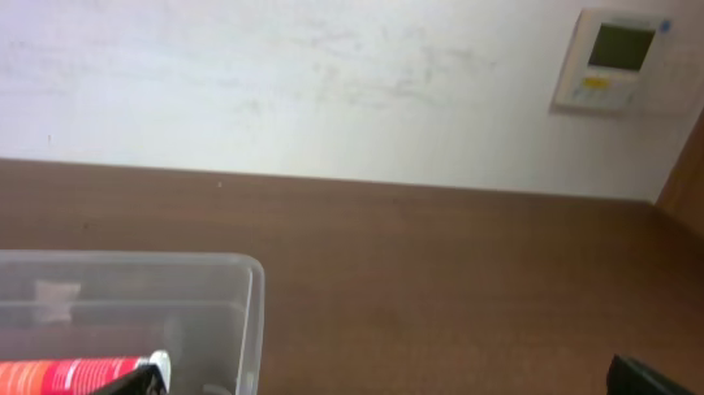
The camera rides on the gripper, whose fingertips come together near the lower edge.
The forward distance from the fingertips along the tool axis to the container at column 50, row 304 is fifteen centimetres.
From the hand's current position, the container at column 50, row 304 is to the left.
